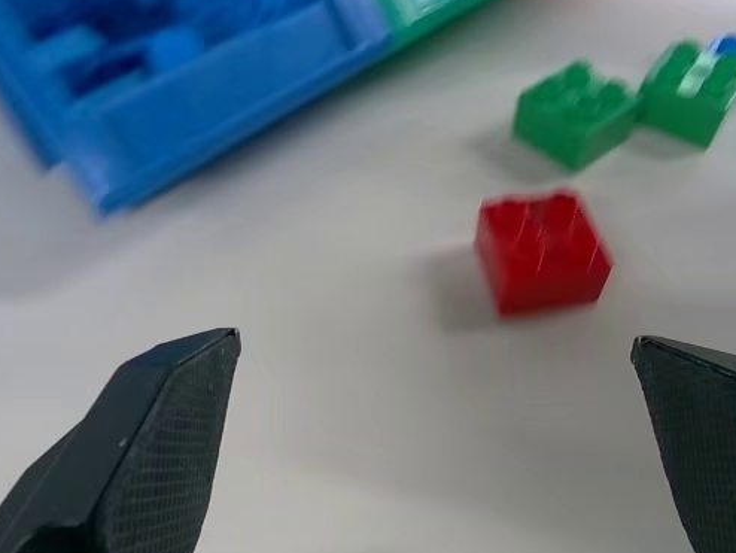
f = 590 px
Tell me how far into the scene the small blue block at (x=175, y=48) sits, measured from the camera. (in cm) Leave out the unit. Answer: 20.4
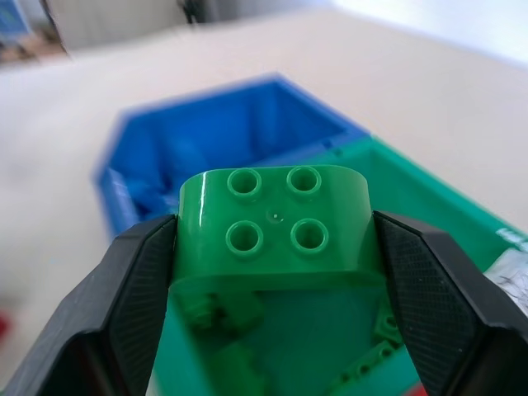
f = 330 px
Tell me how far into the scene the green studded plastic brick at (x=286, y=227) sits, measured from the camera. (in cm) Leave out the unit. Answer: 8.5
